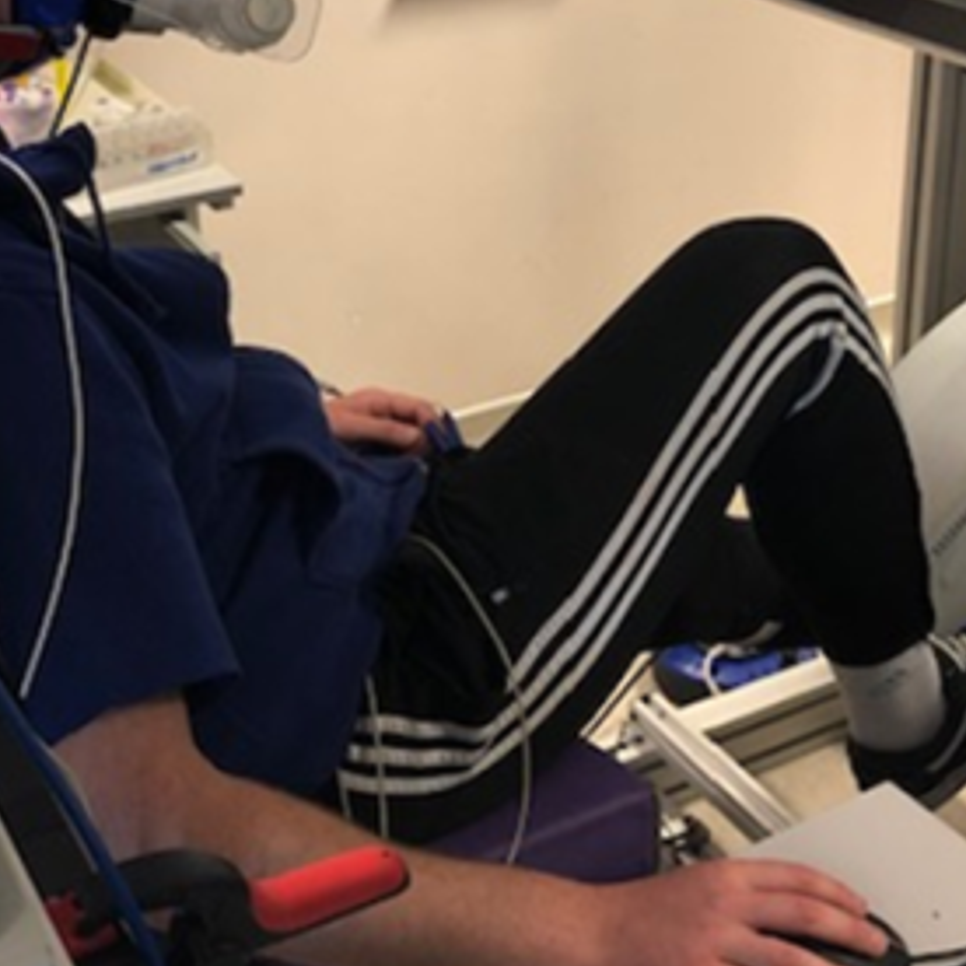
Give the depth of the black mouse near (866, 964) relative to the camera. I need it in metres.
Answer:
I'd estimate 1.88m.
